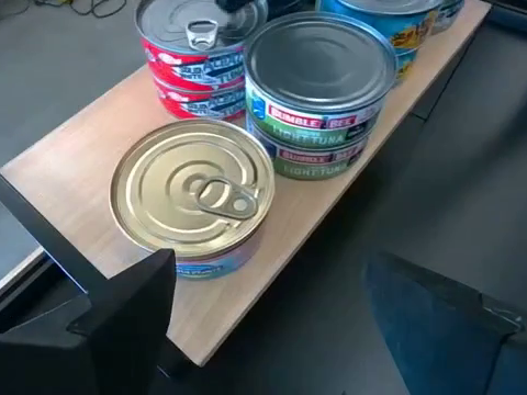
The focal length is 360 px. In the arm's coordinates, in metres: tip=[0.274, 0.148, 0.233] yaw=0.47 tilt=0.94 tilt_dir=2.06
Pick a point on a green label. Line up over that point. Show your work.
Green label: pixel (311, 133)
Where the gripper would land: (262, 376)
Gap right in the image ≈ 0.027 m
Gap up in the image ≈ 0.092 m
Image right, in the arm's axes = (cos(yaw), sin(yaw)) = (cos(0.47), sin(0.47)) = (0.892, 0.453)
Image up, in the arm's axes = (-sin(yaw), cos(yaw)) = (-0.453, 0.892)
Move = gap right × image right + gap up × image up = 0.027 × (0.892, 0.453) + 0.092 × (-0.453, 0.892) = (-0.018, 0.094) m
New position = tip + move = (0.274, 0.148) + (-0.018, 0.094) = (0.256, 0.242) m
Distance to move = √((-0.018)² + 0.094²) = 0.096 m
Already lined up (within 0.02 m)? 0.096 ≥ 0.02, so no
